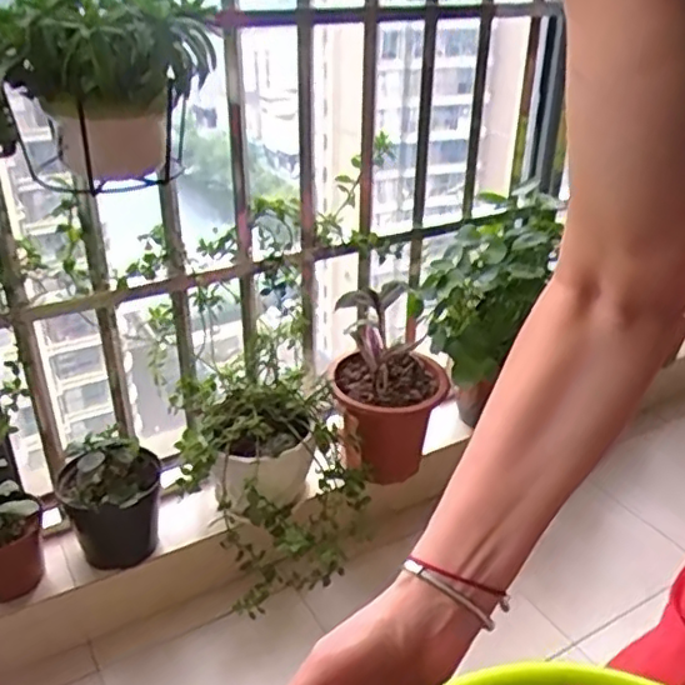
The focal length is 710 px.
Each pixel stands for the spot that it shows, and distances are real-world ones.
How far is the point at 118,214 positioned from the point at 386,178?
1.387 feet

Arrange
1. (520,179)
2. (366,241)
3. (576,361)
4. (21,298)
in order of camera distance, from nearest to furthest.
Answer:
(576,361) < (21,298) < (366,241) < (520,179)

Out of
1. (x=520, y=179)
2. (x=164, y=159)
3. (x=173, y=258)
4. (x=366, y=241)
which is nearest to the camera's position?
(x=164, y=159)

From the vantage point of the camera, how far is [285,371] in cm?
115.5

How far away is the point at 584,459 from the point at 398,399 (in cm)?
68.3

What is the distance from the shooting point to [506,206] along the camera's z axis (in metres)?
1.231

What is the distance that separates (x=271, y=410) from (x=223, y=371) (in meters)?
0.103

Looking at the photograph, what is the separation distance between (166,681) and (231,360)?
18.00 inches

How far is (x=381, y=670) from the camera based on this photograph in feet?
1.378

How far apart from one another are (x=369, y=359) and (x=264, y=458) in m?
0.238

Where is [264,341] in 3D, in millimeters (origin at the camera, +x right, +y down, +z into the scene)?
(-124, -1, 1122)

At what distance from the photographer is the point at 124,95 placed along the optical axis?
66.5cm

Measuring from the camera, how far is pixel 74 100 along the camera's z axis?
65.7 cm

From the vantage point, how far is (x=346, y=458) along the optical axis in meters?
1.118

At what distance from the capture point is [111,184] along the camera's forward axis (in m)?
0.729

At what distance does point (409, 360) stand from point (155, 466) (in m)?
0.437

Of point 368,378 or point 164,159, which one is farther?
point 368,378

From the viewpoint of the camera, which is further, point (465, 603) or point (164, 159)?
point (164, 159)

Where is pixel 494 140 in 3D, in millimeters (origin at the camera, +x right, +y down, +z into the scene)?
(255, -339, 1189)

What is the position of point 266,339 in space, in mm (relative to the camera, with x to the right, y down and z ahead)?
(-120, -5, 1125)

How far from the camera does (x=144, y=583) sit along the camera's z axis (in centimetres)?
103.0

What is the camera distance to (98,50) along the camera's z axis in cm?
63.0

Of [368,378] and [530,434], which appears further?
[368,378]
